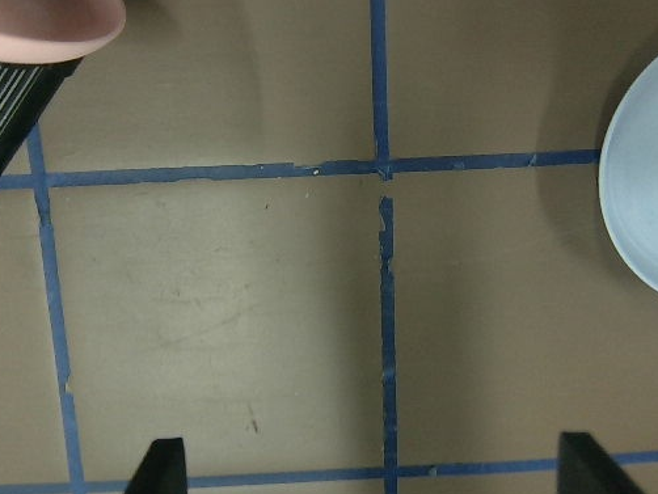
The range from the camera to the spot at pixel [260, 404] is forty-six centimetres.
Measured from the camera, the spot at pixel [574, 218] is forty-four centimetres away.
The distance separating the spot at pixel [245, 17] and the spot at pixel [511, 332] is roughly thirty centimetres.
